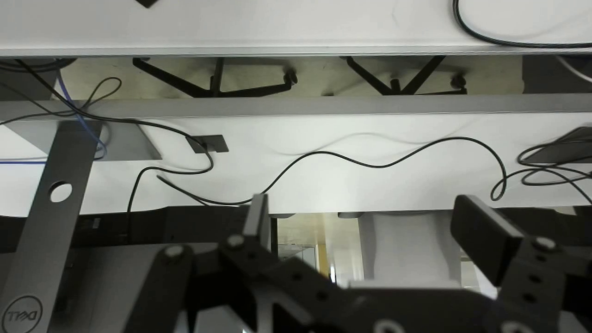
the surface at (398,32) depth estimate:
0.457 m.
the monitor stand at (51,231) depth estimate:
0.547 m.
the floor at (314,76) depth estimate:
1.739 m.
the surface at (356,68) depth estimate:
1.571 m.
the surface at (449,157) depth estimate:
0.811 m.
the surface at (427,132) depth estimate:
0.698 m.
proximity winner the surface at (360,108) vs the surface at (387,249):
The surface at (360,108).
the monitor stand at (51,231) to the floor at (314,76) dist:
1.409 m.
